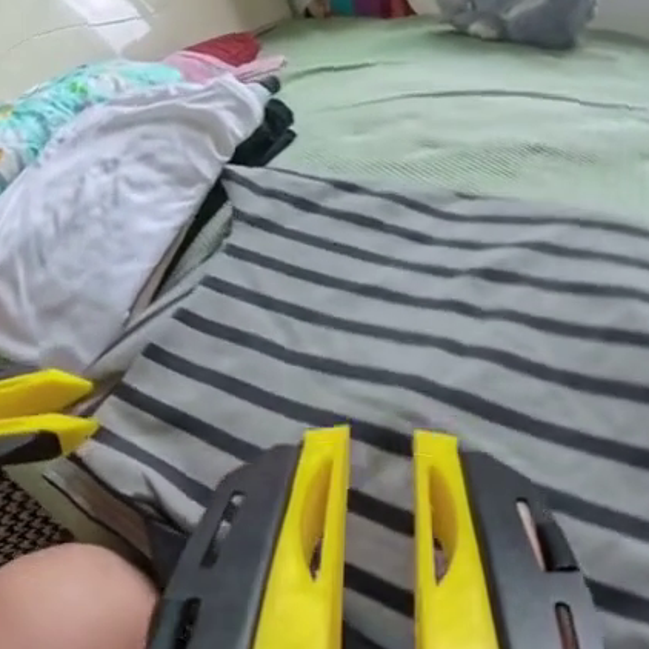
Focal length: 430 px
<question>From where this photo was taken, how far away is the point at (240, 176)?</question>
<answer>41.1 centimetres</answer>
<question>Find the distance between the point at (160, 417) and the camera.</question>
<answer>28.0 centimetres</answer>
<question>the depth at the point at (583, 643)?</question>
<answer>4.7 centimetres</answer>
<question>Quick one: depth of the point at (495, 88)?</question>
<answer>60.6 centimetres</answer>
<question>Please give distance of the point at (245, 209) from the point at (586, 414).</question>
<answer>32.1 centimetres</answer>
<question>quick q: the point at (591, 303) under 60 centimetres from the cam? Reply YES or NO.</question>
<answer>YES</answer>
